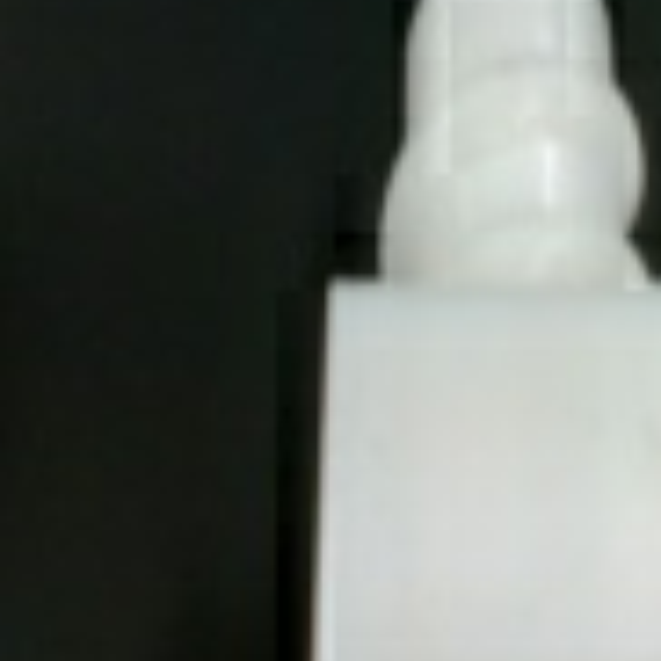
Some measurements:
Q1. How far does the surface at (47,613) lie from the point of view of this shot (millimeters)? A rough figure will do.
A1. 107 millimeters

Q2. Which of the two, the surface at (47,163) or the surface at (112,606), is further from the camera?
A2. The surface at (47,163)

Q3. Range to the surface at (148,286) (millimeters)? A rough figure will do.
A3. 123 millimeters

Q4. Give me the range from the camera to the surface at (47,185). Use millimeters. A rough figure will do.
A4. 128 millimeters

